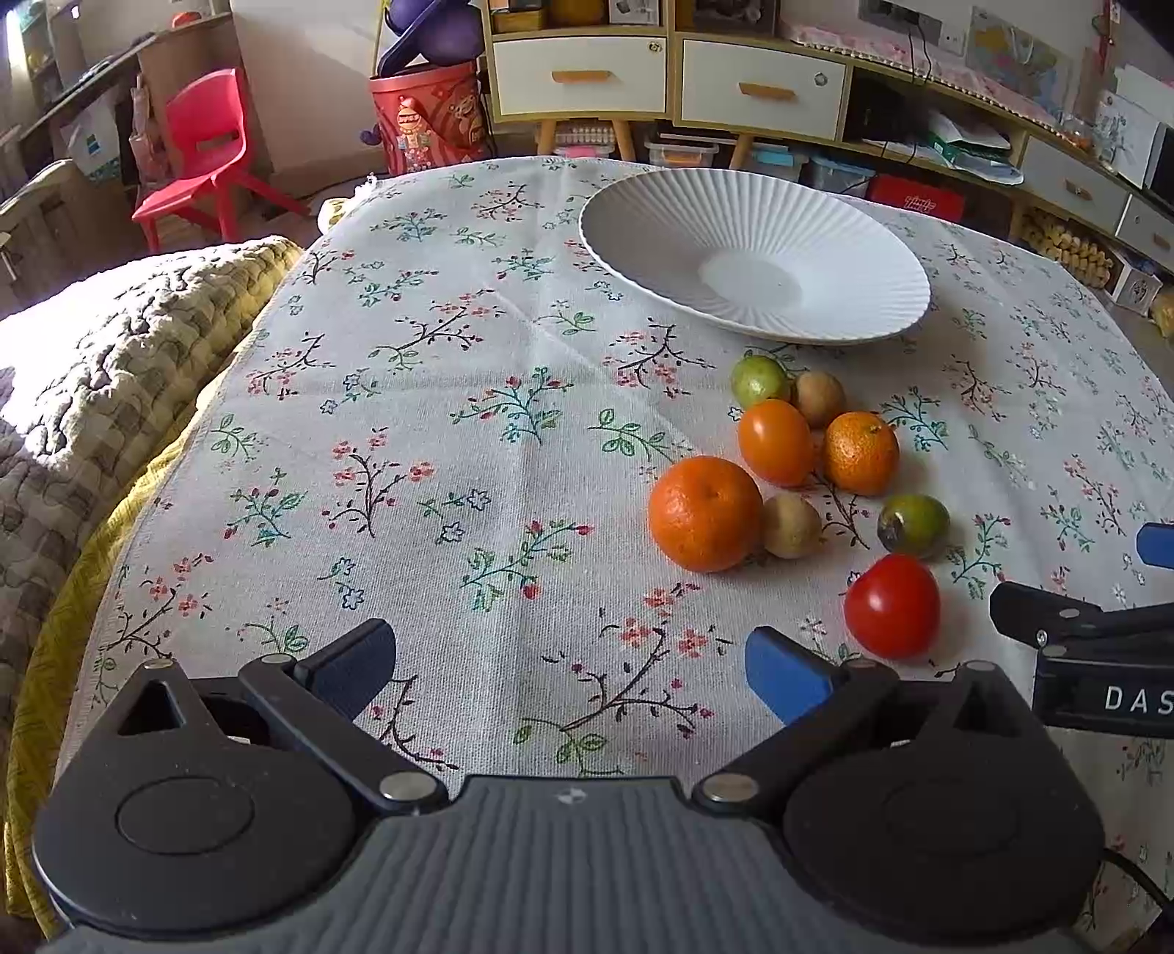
Measured from the camera, the farther of the white ribbed plate at x=764, y=256 and the green fruit at x=915, y=521 is the white ribbed plate.
The orange at x=703, y=505 has a width of 0.04 m.
